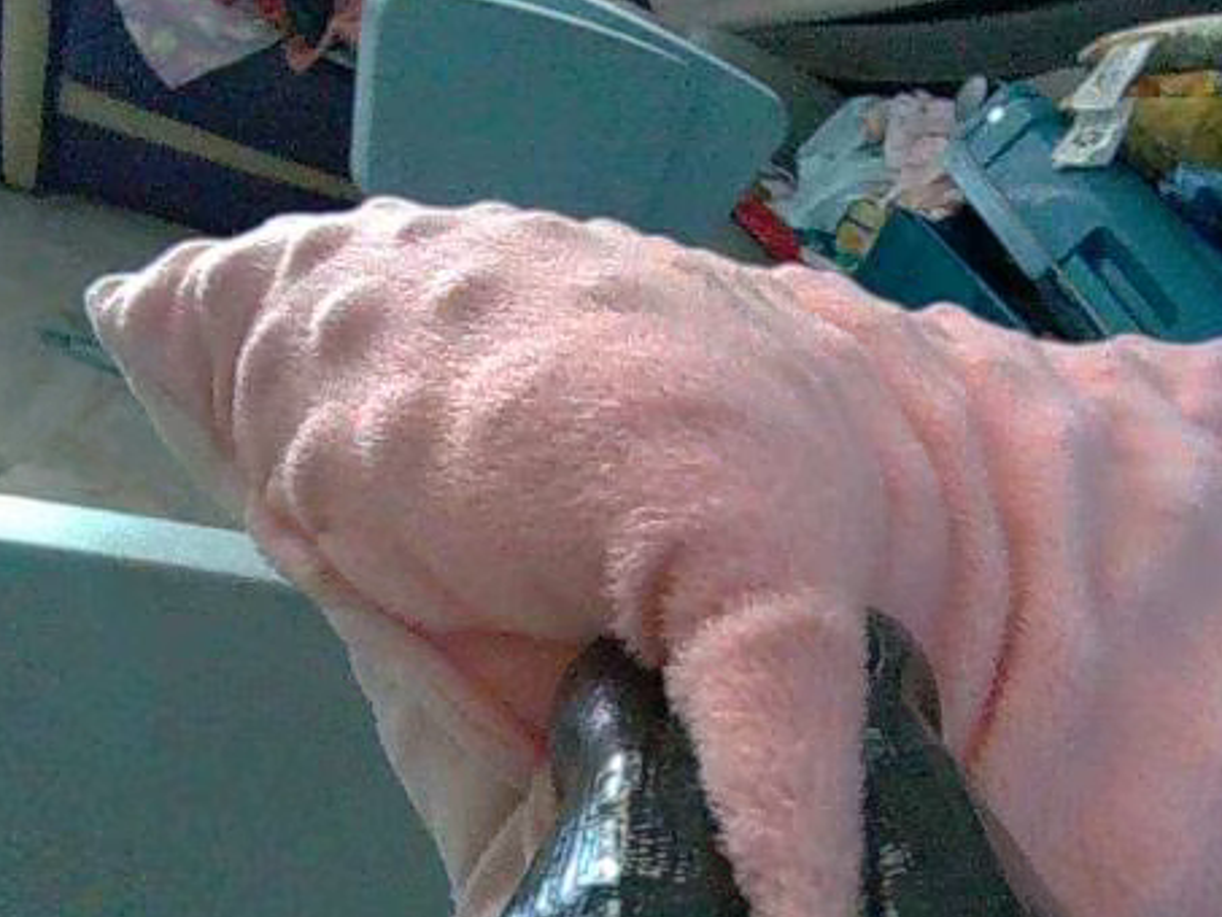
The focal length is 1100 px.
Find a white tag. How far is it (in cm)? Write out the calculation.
Pixel: (1123, 63)
Edge pixels: (1085, 109), (1144, 39)
Span in the image = √((1144 − 1085)² + (109 − 39)²) = 92 px
True span ≈ 7.6 cm
Distance from the camera = focal length × true span / span in the image = 1100 × 7.6 / 92 = 90.9 cm
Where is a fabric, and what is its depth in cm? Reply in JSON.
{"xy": [1207, 586], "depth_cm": 12.3}
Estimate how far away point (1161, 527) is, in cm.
12.8
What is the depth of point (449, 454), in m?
0.094
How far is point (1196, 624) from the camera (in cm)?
11.9
